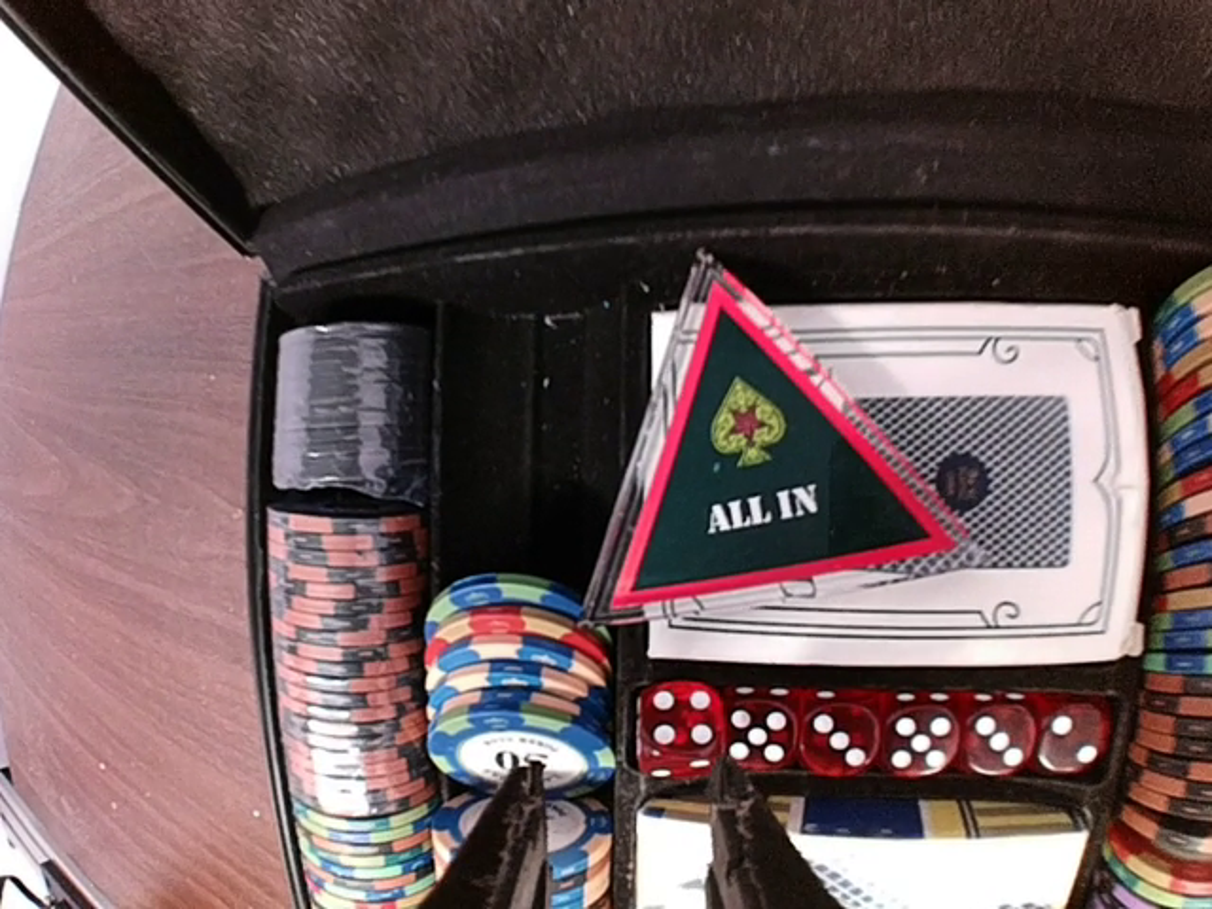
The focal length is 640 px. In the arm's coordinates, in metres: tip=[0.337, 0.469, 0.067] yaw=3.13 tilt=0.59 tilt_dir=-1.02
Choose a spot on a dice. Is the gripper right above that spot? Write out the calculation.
Dice: pixel (678, 730)
Spot straight below the gripper: (669, 741)
Gap right in the picture ≈ 0.002 m
Gap up in the picture ≈ 0.002 m
Picture right, in the arm's axes = (cos(yaw), sin(yaw)) = (cos(3.13), sin(3.13)) = (-1.000, 0.012)
Picture up, in the arm's axes = (-sin(yaw), cos(yaw)) = (-0.012, -1.000)
Move = gap right × picture right + gap up × picture up = 0.002 × (-1.000, 0.012) + 0.002 × (-0.012, -1.000) = (-0.002, -0.002) m
Goal = tip + move = (0.337, 0.469) + (-0.002, -0.002) = (0.335, 0.467) m
Distance to move = √((-0.002)² + (-0.002)²) = 0.003 m
Lined up (within 0.02 m)? 0.003 < 0.02, so yes
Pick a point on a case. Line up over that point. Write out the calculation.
Case: pixel (506, 175)
Spot straight below the gripper: (669, 741)
Gap right in the picture ≈ -0.022 m
Gap up in the picture ≈ 0.107 m
Picture right, in the arm's axes = (cos(yaw), sin(yaw)) = (cos(3.13), sin(3.13)) = (-1.000, 0.012)
Picture up, in the arm's axes = (-sin(yaw), cos(yaw)) = (-0.012, -1.000)
Move = gap right × picture right + gap up × picture up = -0.022 × (-1.000, 0.012) + 0.107 × (-0.012, -1.000) = (0.021, -0.107) m
Goal = tip + move = (0.337, 0.469) + (0.021, -0.107) = (0.358, 0.362) m
Distance to move = √(0.021² + (-0.107)²) = 0.109 m
Lined up already (within 0.02 m)? 0.109 ≥ 0.02, so no
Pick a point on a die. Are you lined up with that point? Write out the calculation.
Die: pixel (998, 724)
Spot straight below the gripper: (669, 741)
Gap right in the picture ≈ 0.064 m
Gap up in the picture ≈ 0.002 m
Picture right, in the arm's axes = (cos(yaw), sin(yaw)) = (cos(3.13), sin(3.13)) = (-1.000, 0.012)
Picture up, in the arm's axes = (-sin(yaw), cos(yaw)) = (-0.012, -1.000)
Move = gap right × picture right + gap up × picture up = 0.064 × (-1.000, 0.012) + 0.002 × (-0.012, -1.000) = (-0.064, -0.001) m
Goal = tip + move = (0.337, 0.469) + (-0.064, -0.001) = (0.273, 0.468) m
Distance to move = √((-0.064)² + (-0.001)²) = 0.064 m
Lined up (within 0.02 m)? 0.064 ≥ 0.02, so no
